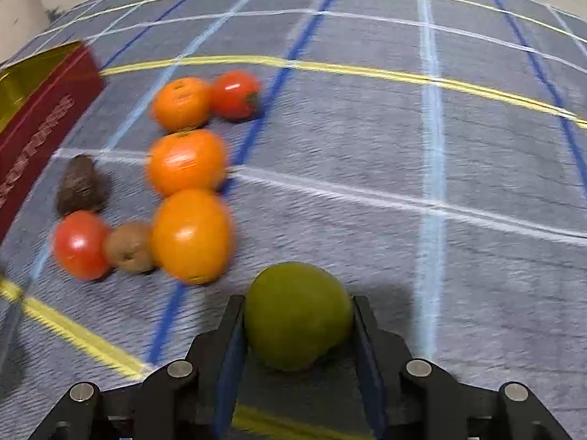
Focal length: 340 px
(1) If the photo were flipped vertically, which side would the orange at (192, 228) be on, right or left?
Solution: left
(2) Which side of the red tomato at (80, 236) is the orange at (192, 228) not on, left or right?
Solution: left
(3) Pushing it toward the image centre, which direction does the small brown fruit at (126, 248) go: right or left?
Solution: right
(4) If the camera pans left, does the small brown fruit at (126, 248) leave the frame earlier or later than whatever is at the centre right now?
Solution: later
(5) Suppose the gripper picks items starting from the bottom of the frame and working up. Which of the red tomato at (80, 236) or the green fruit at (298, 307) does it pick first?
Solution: the green fruit
